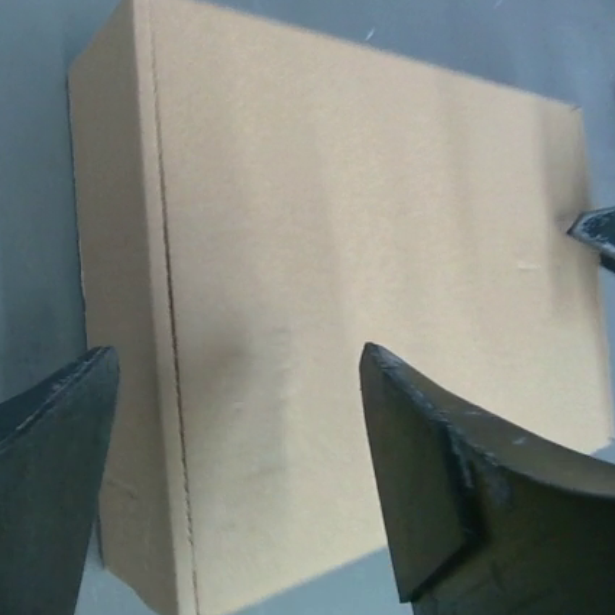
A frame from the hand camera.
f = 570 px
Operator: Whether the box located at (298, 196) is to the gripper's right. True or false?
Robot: true
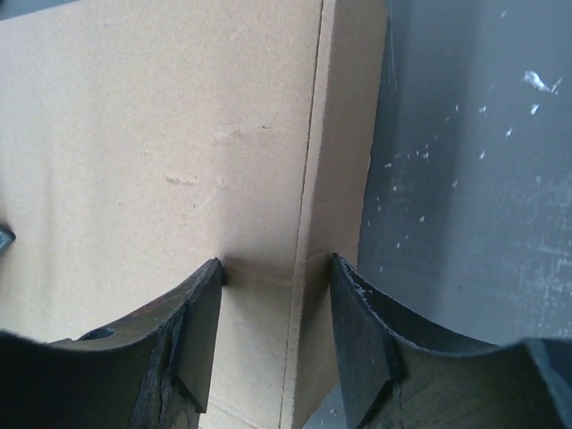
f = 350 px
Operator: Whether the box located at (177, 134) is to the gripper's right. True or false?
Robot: false
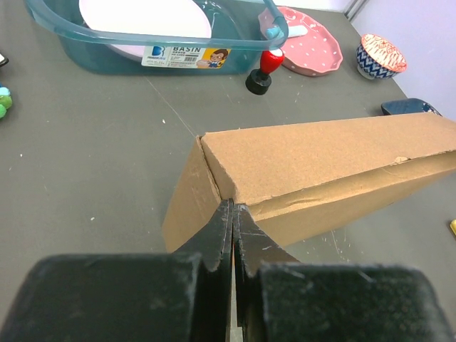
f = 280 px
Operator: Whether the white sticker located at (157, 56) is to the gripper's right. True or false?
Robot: false
